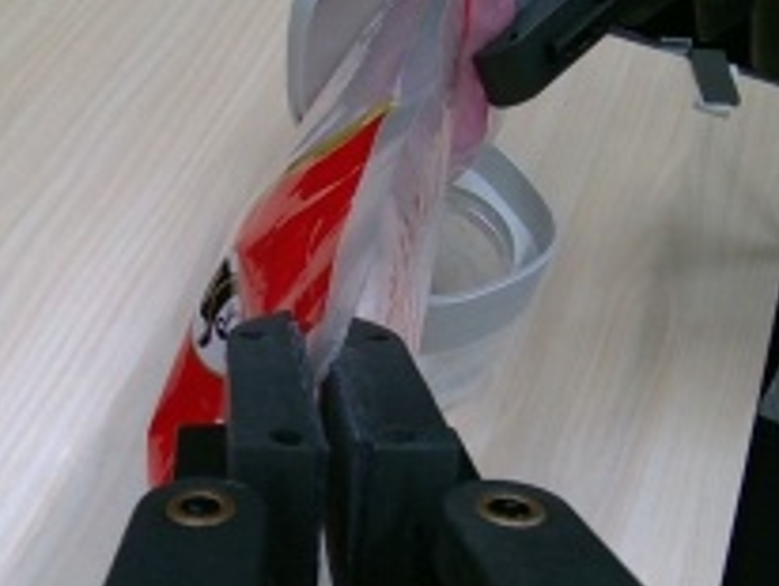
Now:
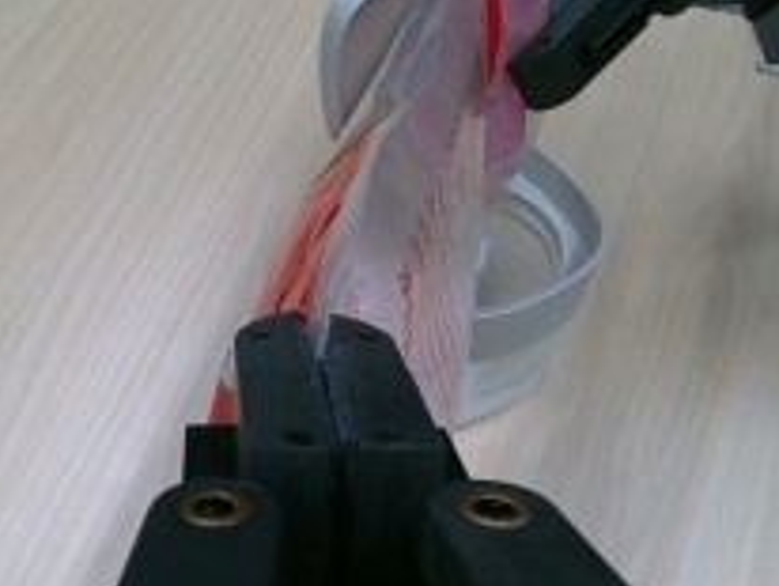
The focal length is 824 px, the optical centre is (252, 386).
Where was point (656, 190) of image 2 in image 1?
[599, 211]
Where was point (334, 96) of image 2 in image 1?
[300, 80]
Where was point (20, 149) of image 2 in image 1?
out of view
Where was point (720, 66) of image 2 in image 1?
[661, 100]
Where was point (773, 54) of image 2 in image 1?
[709, 94]
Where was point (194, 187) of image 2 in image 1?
[146, 174]
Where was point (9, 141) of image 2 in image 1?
out of view
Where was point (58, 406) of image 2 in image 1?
out of view
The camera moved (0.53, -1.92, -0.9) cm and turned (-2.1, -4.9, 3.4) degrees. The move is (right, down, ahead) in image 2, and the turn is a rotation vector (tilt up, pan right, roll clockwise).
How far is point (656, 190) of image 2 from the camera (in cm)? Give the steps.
In image 1: (599, 211)
Lens distortion: small
With the camera's turn undone = (599, 211) rotated by (2.1, 4.9, -3.4) degrees = (676, 148)
Shift in y = 148 - 190 = -42 px
Pixels from centre = 148 - 386 = -238 px
Depth = (focal length * move down - pixels from centre * move ahead) / shift = (824 * (-1.92) - (-238) * (-0.9)) / (-42) = (-1582.08 - 214.2) / (-42) = -1796.28 / (-42) = 42.8 cm
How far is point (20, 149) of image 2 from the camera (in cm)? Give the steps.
In image 1: out of view, so can't triangulate
Depth ~ 47.7 cm
